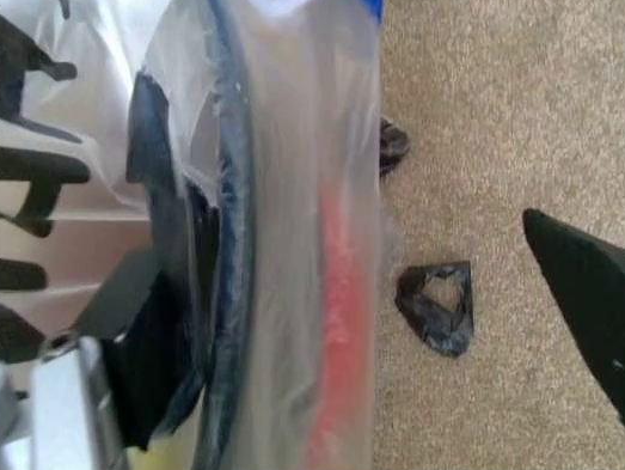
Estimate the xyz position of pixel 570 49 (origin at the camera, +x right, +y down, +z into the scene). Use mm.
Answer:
(217, -117, 311)

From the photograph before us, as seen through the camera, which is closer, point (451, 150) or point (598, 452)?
point (598, 452)

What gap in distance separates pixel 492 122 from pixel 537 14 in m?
0.082

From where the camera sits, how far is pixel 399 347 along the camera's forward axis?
324 millimetres

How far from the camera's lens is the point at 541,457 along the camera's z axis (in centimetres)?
28.1

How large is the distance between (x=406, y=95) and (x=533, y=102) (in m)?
0.107

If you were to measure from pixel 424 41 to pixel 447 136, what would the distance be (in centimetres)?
7.4

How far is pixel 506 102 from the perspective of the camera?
12.71 inches

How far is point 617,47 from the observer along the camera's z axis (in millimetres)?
299

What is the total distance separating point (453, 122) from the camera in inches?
13.20

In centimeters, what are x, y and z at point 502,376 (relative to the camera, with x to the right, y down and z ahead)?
(14.8, 8.3, 29.7)

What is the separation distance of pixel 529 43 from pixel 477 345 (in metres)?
0.199

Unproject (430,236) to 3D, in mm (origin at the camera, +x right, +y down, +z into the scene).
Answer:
(102, 1, 330)

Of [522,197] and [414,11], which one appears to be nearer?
[522,197]

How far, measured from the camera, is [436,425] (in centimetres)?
30.5

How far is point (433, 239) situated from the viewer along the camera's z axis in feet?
1.079

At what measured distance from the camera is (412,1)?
0.360m

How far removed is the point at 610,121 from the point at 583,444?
18.8 cm

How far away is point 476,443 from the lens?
296 mm

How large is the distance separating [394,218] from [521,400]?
0.146 meters
